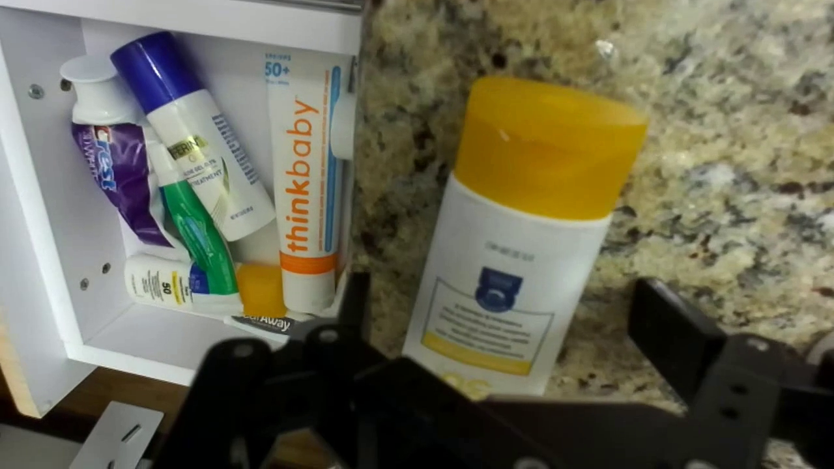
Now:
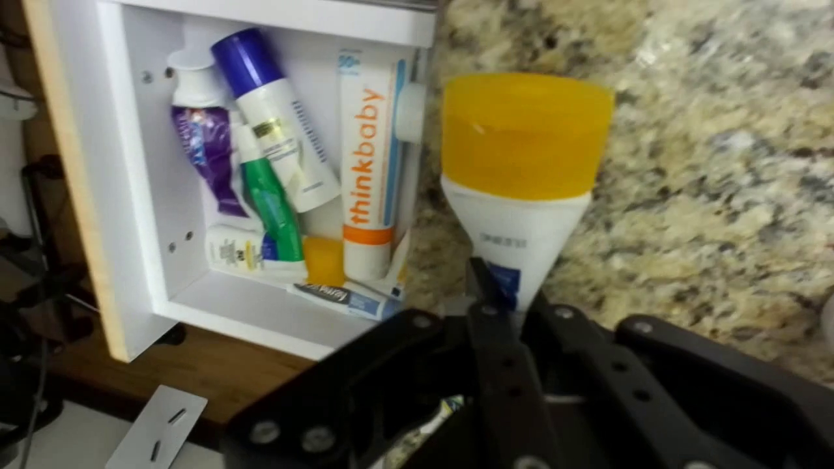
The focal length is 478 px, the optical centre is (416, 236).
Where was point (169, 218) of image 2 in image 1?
[78, 250]
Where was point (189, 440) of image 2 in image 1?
[145, 458]
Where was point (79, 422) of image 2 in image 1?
[23, 444]
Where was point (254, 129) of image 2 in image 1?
[170, 149]
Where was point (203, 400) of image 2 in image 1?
[159, 414]
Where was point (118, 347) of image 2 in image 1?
[25, 402]
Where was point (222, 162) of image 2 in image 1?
[137, 186]
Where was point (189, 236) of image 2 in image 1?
[106, 268]
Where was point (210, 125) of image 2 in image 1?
[119, 144]
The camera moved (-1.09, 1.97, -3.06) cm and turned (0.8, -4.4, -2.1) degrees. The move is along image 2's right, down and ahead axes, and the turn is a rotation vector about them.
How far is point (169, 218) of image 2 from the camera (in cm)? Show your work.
Same point in image 1: (78, 250)
Lens distortion: small
With the camera's turn undone = (78, 250) rotated by (-0.8, 4.4, 2.1) degrees = (130, 245)
Shift in x = 130 - 169 = -39 px
Pixels from centre = 130 - 416 = -286 px
Depth = (focal length * move right - pixels from centre * move ahead) / shift = (478 * (-1.09) - (-286) * (-3.06)) / (-39) = (-521.02 - 875.16) / (-39) = -1396.18 / (-39) = 35.8 cm
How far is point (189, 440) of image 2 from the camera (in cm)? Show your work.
Same point in image 1: (145, 458)
Lens distortion: small
With the camera's turn undone = (145, 458) rotated by (-0.8, 4.4, 2.1) degrees = (182, 448)
Shift in y = 448 - 440 = 8 px, too small to triangulate
Depth ~ 170.3 cm
